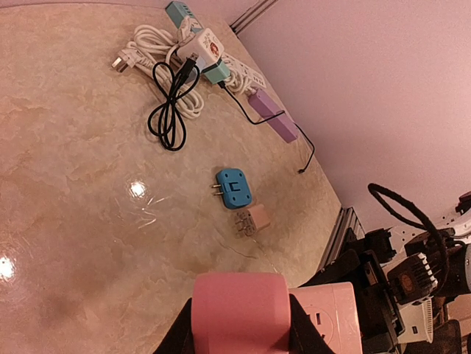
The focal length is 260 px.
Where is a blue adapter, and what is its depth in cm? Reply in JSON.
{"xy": [233, 188], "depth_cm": 41.9}
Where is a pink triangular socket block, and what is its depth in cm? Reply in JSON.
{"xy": [256, 218], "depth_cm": 41.3}
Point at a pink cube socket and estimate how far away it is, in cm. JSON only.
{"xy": [333, 316], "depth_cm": 9.1}
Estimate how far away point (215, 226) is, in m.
0.382
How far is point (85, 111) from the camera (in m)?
0.294
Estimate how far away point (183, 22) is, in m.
0.413
